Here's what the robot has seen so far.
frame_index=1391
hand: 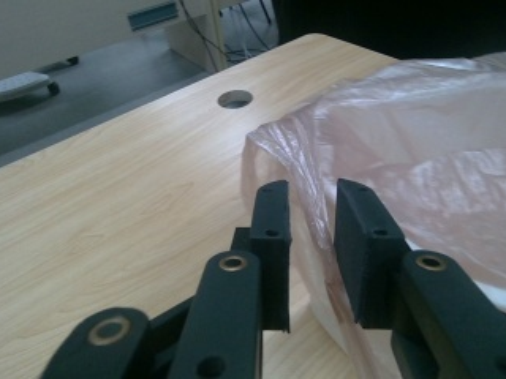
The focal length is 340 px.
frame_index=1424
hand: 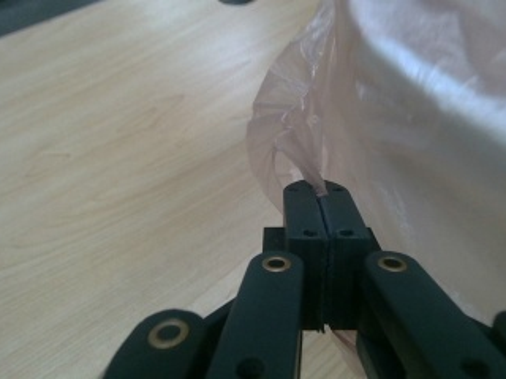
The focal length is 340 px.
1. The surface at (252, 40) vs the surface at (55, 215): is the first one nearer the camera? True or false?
false
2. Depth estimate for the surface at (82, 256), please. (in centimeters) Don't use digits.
twenty-two centimetres
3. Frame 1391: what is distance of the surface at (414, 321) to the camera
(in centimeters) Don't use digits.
six centimetres
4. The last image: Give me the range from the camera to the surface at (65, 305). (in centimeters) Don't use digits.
twenty centimetres
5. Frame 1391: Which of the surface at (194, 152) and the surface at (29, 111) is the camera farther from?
the surface at (29, 111)
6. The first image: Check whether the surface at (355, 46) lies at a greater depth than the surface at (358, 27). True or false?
false
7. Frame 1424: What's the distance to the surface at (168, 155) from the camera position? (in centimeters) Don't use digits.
twenty-six centimetres
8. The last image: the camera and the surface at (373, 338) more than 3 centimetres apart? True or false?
true
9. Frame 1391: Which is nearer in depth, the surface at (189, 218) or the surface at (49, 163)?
the surface at (189, 218)
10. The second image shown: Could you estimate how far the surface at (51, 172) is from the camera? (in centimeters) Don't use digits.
twenty-six centimetres
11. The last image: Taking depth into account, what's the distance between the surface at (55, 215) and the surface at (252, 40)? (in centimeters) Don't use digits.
twenty-three centimetres
